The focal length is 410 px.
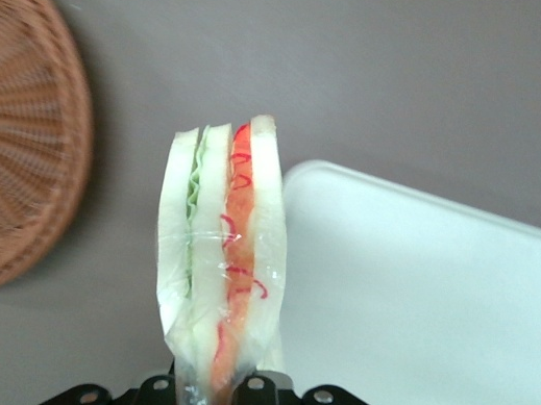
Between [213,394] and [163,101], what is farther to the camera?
[163,101]

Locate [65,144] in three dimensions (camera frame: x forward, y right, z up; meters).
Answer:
(0.307, -0.159, 0.045)

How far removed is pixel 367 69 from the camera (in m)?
0.348

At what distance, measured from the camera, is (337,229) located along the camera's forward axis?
364 mm

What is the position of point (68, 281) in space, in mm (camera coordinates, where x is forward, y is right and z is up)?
(373, -193, -76)

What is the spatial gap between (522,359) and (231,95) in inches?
14.19

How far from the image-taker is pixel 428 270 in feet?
1.210

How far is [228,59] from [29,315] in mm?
308

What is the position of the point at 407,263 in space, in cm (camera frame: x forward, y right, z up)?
(36.8, 12.3, -5.6)

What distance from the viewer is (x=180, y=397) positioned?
0.365 ft

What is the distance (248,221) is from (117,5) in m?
0.282

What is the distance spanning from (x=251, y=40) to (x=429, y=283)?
26.6 cm

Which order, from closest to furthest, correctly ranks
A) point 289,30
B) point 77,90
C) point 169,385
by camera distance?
point 169,385, point 77,90, point 289,30

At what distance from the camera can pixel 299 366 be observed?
1.254ft

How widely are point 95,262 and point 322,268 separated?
0.696 ft

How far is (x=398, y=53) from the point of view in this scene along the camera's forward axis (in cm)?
34.6

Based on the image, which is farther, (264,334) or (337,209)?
(337,209)

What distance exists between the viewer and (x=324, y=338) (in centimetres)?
37.8

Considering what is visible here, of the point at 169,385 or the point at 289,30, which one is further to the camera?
the point at 289,30

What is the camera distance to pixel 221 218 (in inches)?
5.93

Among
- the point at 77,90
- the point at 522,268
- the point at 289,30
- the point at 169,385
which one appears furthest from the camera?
the point at 522,268

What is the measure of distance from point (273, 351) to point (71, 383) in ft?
1.145

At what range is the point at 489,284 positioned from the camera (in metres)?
0.370
